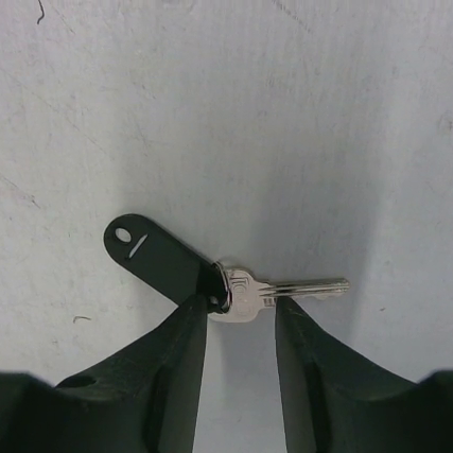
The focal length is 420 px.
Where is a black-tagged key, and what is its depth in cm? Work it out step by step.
Location: (138, 244)
Edges: (109, 224), (227, 307)
Apparent size = √((227 - 109)² + (307 - 224)²) = 144 px
True size ≈ 5.1 cm
Distance = focal length × true size / apparent size = 420 × 5.1 / 144 = 14.9 cm
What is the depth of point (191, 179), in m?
0.133
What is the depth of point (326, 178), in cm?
13.0
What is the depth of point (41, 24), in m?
0.113
